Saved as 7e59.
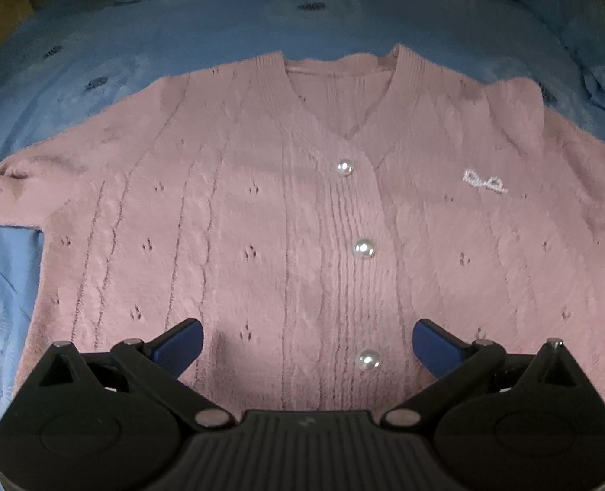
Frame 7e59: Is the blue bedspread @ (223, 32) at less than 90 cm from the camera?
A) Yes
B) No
A

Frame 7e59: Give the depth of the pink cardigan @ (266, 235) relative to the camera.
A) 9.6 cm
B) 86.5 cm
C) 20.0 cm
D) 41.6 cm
C

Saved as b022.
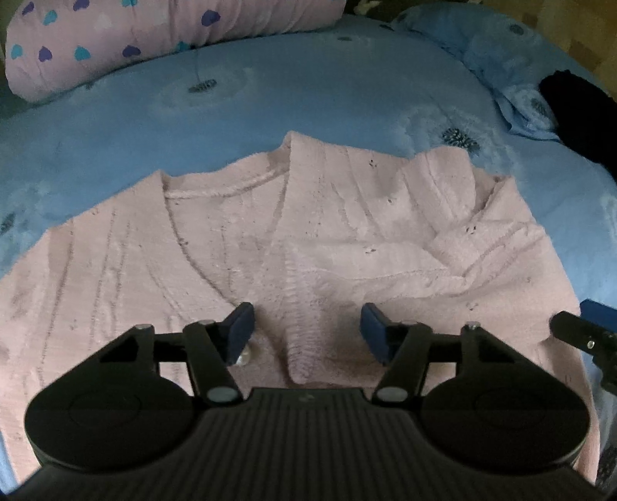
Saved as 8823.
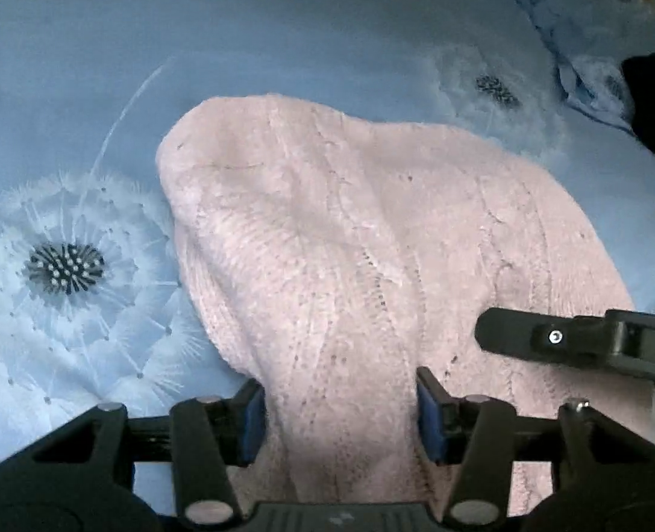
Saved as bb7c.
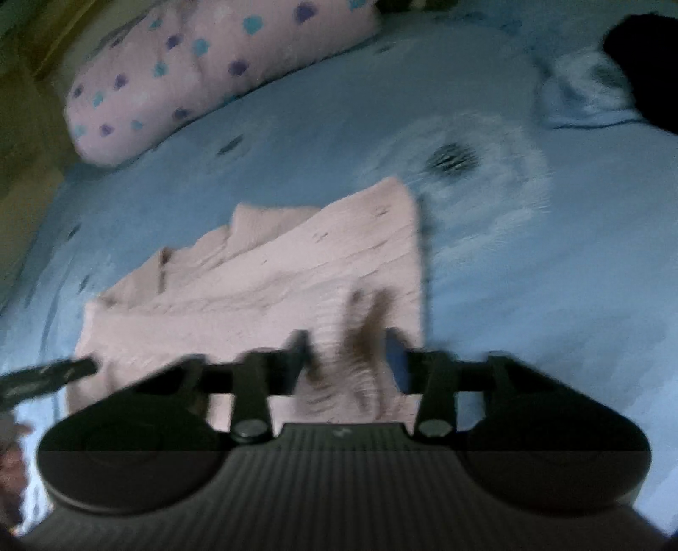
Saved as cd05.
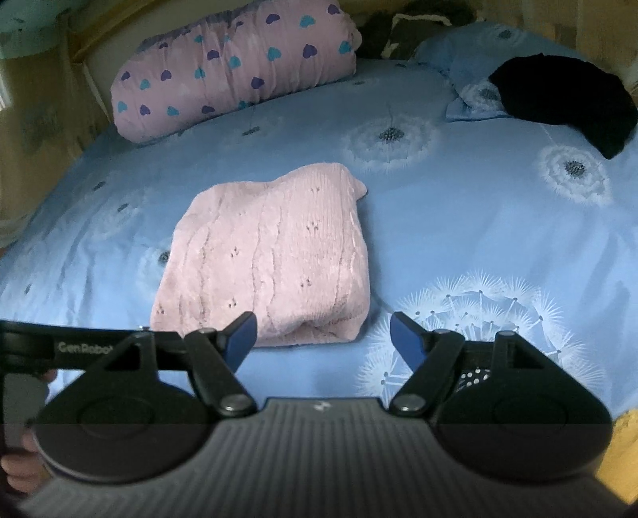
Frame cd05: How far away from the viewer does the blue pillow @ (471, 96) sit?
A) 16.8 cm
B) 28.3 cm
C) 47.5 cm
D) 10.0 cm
C

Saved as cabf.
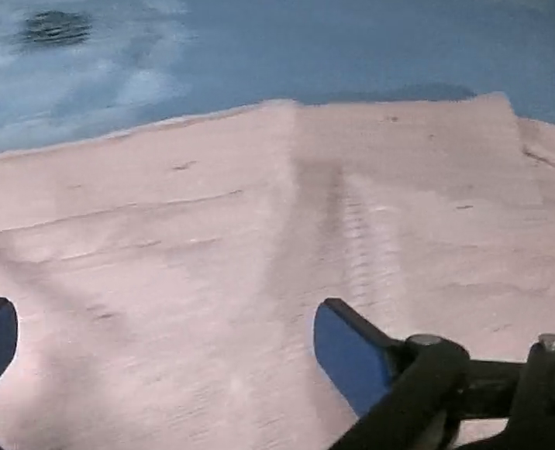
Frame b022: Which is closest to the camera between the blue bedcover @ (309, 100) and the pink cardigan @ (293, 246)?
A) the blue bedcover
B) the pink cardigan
B

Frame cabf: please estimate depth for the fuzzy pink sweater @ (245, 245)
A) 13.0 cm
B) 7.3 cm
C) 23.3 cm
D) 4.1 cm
C

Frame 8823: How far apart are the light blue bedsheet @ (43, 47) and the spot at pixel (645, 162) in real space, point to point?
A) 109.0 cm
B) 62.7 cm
B

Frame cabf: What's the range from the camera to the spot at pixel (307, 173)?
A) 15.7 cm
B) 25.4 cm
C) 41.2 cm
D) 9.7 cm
B

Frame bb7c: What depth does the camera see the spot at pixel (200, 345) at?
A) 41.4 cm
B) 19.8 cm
B

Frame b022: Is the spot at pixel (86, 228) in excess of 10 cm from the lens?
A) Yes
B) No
A

